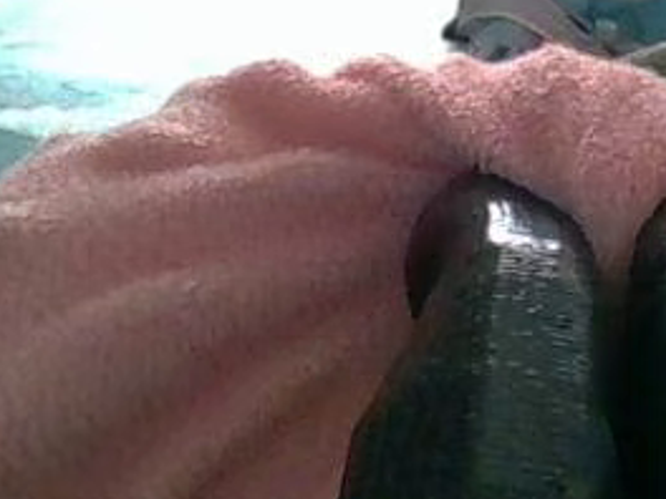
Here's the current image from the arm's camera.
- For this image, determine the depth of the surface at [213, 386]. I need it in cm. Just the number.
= 10.2
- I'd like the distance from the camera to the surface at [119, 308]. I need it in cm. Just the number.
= 10.2
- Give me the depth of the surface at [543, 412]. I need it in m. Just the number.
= 0.061
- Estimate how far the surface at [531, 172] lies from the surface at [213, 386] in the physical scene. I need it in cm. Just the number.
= 3.6
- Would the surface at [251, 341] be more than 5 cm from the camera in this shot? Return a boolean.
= True
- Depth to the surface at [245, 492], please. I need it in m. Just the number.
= 0.098
